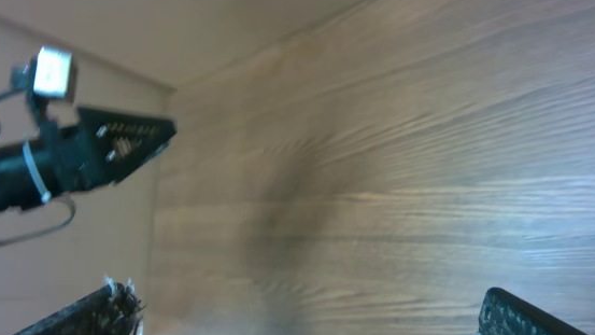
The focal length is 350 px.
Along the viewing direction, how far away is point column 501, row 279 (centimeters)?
43.7cm.
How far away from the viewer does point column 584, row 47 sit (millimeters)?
426mm.
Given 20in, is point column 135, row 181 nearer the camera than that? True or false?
False.
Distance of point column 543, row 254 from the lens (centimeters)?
41.2cm.
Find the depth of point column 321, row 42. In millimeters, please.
737mm.
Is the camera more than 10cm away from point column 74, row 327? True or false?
False.
